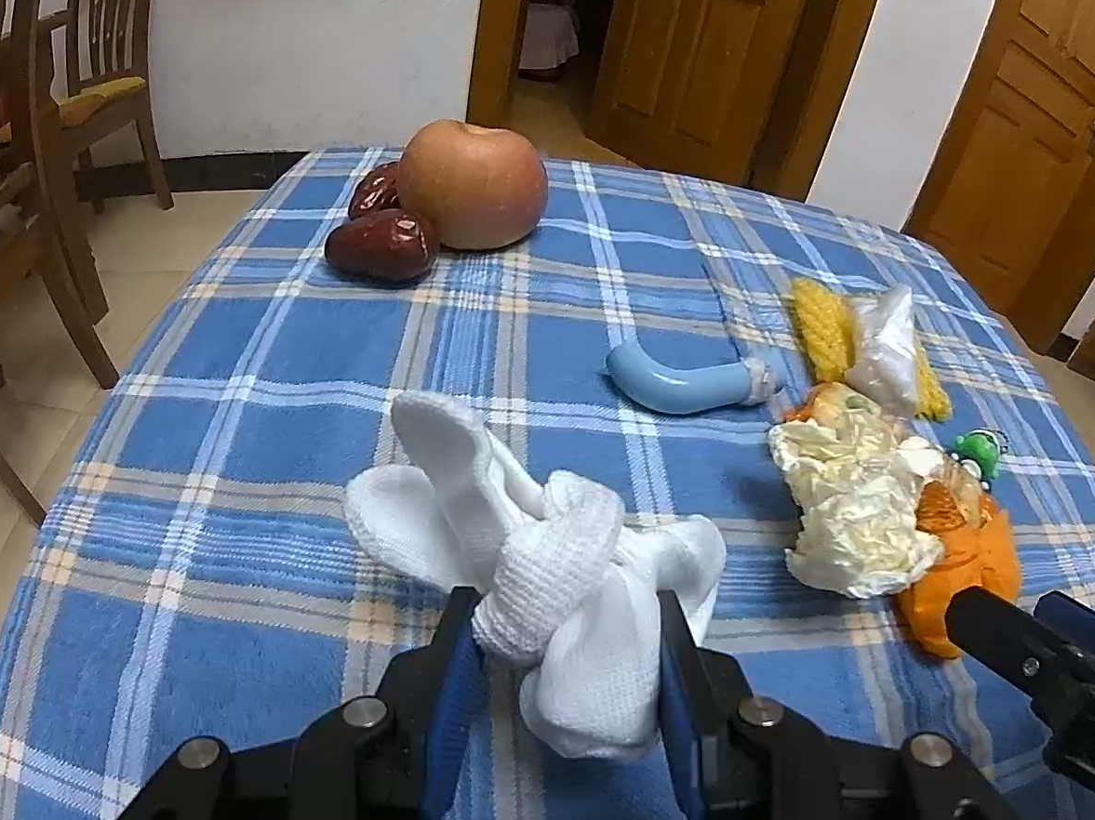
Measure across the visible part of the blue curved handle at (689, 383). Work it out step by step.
Actual size ≈ 6.2 cm
Edge pixels: (606, 368), (759, 397)
Size in pixels = √((759 - 606)² + (397 - 368)²) = 156 px
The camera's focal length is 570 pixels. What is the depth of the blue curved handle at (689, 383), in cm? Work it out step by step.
Distance = focal length × actual size / size in pixels = 570 × 6.2 / 156 = 22.7 cm
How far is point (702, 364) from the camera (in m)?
0.241
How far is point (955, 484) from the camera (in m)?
0.195
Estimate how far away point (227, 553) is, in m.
0.148
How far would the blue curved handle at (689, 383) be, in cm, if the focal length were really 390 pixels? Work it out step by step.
Distance = focal length × actual size / size in pixels = 390 × 6.2 / 156 = 15.5 cm
